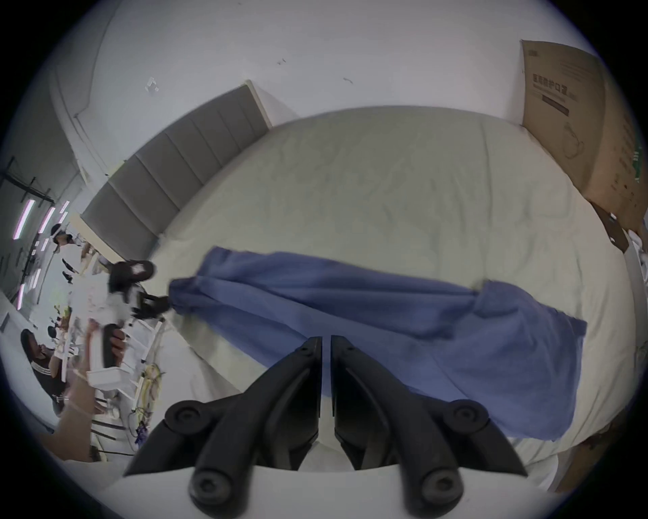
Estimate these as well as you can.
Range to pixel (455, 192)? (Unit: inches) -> 11.4 in
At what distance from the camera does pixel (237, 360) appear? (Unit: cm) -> 23.1 cm
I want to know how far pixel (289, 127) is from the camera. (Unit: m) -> 0.867 m
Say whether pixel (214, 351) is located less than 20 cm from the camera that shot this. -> no
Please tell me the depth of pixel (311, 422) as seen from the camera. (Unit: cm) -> 7.3 cm
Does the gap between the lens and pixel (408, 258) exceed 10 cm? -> yes
